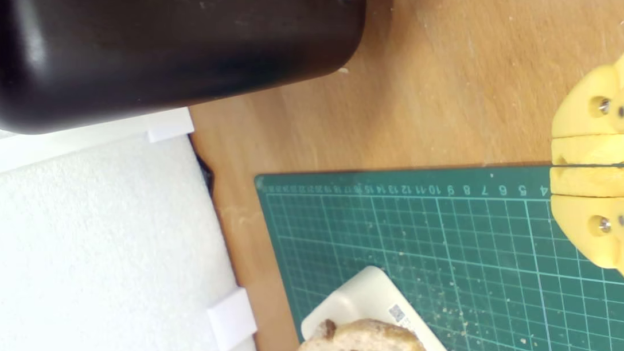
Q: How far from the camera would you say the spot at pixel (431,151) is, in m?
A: 0.376
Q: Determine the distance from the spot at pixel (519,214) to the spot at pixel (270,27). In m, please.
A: 0.235
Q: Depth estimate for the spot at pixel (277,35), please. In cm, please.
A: 29.4
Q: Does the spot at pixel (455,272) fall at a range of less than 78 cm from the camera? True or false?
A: True
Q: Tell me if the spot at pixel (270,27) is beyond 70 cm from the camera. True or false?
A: False
